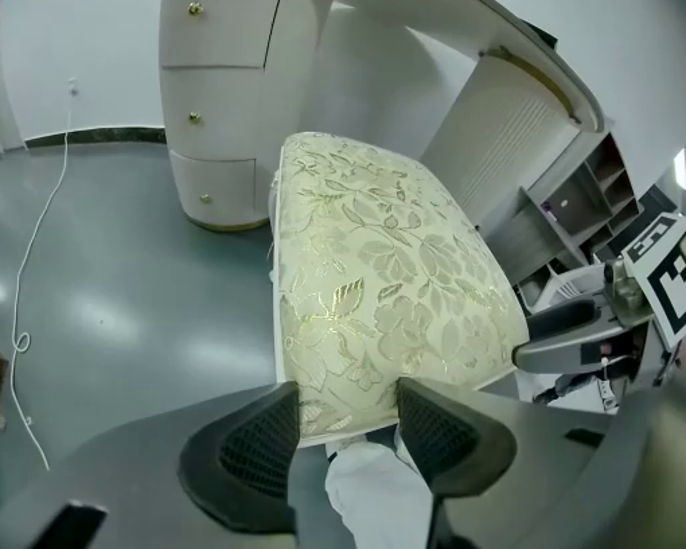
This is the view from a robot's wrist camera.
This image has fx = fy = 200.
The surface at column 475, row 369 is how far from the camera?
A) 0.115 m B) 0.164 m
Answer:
A) 0.115 m
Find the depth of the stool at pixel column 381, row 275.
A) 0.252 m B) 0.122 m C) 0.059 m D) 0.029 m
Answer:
B) 0.122 m
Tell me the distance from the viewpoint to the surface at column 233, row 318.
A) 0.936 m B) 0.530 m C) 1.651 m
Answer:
B) 0.530 m
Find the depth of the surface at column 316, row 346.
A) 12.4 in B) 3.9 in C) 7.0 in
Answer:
B) 3.9 in
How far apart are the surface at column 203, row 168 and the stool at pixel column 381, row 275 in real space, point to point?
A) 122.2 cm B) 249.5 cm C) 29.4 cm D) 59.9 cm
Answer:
D) 59.9 cm
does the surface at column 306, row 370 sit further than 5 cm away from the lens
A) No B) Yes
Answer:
B) Yes
